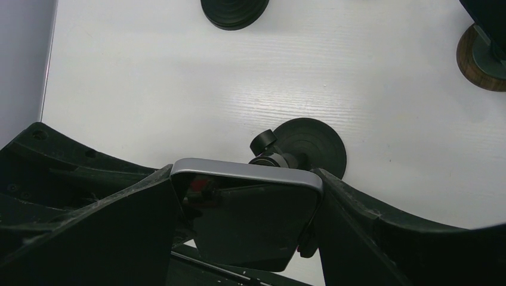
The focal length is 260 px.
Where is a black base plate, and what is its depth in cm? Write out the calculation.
Pixel: (306, 136)
Edges: (281, 125), (346, 161)
Span in pixels = sqrt((346 - 281)**2 + (161 - 125)**2) = 74 px
Physical span ~ 9.9 cm
Distance from the camera = focal length * physical span / span in pixels = 260 * 9.9 / 74 = 34.8 cm
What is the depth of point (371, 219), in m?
0.076
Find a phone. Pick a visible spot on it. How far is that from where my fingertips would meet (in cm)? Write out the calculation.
Where the fingertips would meet: at (246, 173), depth ~ 14.9 cm
Phone: at (252, 202), depth ~ 11.7 cm
Ahead = object depth - fingertip depth = 11.7 - 14.9 = -3.2 cm
Right of the fingertips ~ 0.3 cm
Down from the fingertips ~ 1.0 cm
Total distance = sqrt(ahead**2 + right**2 + down**2) = sqrt((-3.2)**2 + 0.3**2 + 1.0**2) = 3.4 cm
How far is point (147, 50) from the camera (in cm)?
44.6
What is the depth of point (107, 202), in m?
0.083
